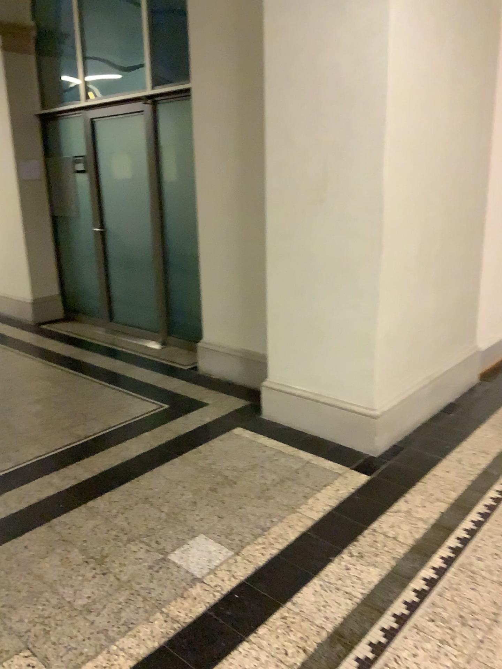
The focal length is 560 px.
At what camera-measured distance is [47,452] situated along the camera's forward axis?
3.18 metres

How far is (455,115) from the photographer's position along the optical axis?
124 inches

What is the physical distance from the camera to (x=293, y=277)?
3254mm

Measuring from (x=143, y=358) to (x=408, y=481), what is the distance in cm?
264

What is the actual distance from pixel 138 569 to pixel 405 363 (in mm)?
1792

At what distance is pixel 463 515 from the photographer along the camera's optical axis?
251 centimetres

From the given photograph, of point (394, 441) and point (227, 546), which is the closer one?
point (227, 546)

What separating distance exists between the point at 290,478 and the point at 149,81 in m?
3.71

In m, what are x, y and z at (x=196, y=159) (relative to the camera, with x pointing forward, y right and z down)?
(4.14, -0.40, -1.24)

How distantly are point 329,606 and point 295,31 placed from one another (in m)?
2.69

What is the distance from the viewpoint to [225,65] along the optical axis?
12.2 ft

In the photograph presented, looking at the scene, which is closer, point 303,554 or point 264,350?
point 303,554

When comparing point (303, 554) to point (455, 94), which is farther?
point (455, 94)

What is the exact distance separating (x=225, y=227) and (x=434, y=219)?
1.49m

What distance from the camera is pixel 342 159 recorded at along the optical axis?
113 inches

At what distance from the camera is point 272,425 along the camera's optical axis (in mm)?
3461

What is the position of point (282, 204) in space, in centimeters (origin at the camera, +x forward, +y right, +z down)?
(319, 18, -70)

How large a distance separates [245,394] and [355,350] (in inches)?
44.9

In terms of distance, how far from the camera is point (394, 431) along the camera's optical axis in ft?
10.3

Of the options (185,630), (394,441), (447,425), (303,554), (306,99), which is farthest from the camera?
(447,425)

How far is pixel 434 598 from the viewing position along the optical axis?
80.0 inches

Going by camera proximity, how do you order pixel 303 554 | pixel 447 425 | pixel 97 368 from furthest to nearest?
pixel 97 368 → pixel 447 425 → pixel 303 554

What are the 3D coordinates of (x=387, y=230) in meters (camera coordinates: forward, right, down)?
(2.79, 0.68, -0.48)
